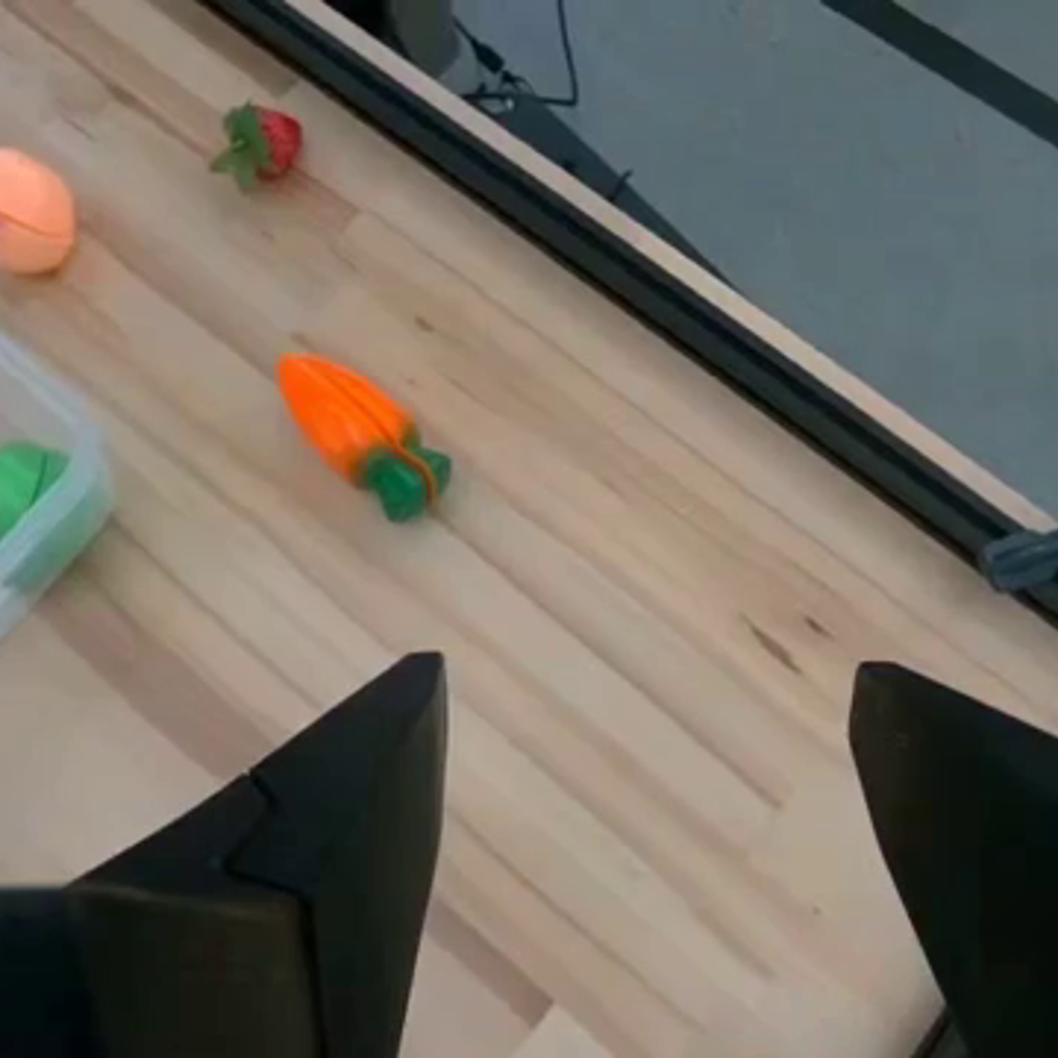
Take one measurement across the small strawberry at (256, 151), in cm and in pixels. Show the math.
Real span: about 3.8 cm
Edge pixels: (246, 187), (268, 111)
Span in pixels = sqrt((268 - 246)^2 + (187 - 111)^2) = 79 px
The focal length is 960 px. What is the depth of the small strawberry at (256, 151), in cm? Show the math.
Depth = focal length * real span / span in pixels = 960 * 3.8 / 79 = 46.2 cm
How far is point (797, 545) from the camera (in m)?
0.42
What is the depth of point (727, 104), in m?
1.44
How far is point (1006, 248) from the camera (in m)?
1.37
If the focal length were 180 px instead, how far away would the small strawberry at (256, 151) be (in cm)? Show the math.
Depth = focal length * real span / span in pixels = 180 * 3.8 / 79 = 8.7 cm
